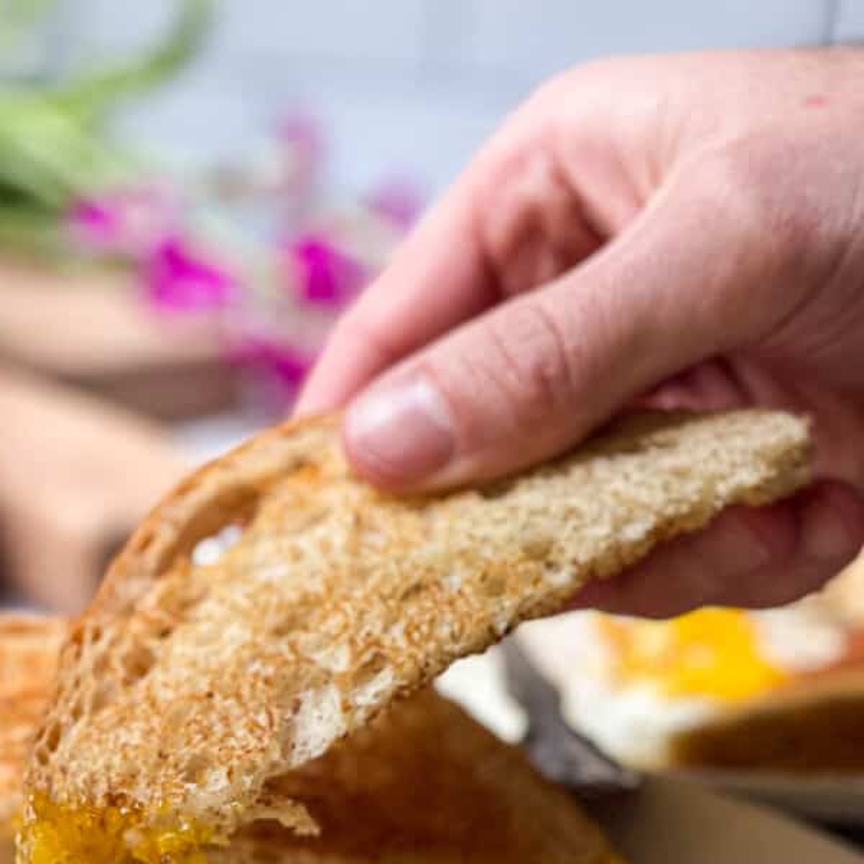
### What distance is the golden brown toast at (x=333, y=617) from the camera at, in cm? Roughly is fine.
42 centimeters

